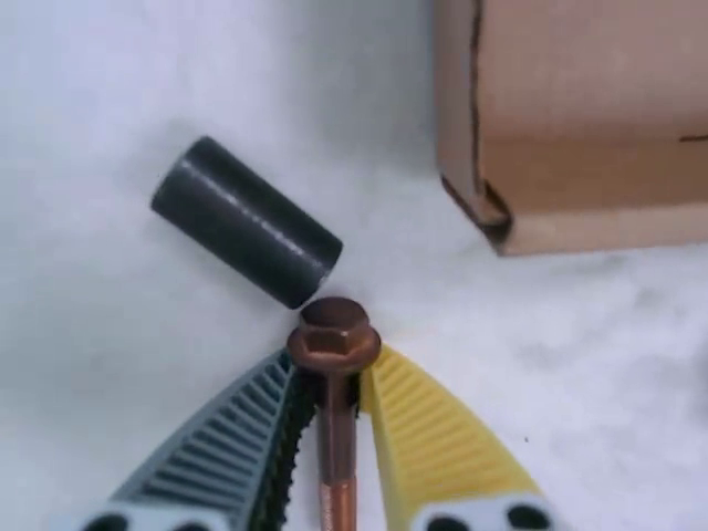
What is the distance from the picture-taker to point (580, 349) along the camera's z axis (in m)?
0.127

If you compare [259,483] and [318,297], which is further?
[318,297]

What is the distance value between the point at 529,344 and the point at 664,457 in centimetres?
5.3

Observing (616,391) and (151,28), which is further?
(616,391)

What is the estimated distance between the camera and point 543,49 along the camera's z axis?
0.334 feet

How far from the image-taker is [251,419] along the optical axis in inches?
3.80

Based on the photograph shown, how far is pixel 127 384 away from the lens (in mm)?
137

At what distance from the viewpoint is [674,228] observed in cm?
7.3

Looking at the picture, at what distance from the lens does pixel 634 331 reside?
12.5 cm

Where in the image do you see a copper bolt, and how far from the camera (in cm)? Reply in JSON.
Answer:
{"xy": [335, 416], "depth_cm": 11.7}

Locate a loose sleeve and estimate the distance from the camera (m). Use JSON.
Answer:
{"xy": [245, 221], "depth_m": 0.101}

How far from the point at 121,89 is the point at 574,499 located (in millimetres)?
159

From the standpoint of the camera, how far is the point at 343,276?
12.2cm

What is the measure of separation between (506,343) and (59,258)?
113 millimetres

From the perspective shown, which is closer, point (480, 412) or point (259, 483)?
point (259, 483)

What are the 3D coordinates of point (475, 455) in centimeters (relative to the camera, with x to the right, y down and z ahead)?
(2.2, 3.4, 9.1)

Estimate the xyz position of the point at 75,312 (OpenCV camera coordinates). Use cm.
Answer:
(-7.2, 1.2, 12.9)

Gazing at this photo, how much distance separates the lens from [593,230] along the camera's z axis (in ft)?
0.240

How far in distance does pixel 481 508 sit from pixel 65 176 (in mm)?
110
